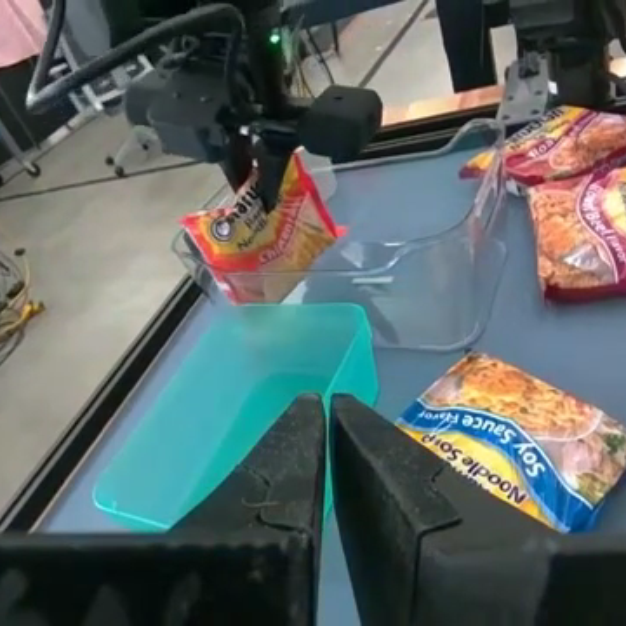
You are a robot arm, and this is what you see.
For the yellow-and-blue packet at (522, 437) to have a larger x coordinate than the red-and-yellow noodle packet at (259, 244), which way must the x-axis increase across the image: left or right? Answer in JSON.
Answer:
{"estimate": "right"}
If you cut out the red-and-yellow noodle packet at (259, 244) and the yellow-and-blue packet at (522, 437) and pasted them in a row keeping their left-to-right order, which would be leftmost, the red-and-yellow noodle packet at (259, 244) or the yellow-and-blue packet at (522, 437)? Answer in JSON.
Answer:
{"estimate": "the red-and-yellow noodle packet"}
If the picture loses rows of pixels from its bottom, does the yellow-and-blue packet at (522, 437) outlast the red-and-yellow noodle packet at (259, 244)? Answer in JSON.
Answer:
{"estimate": "no"}
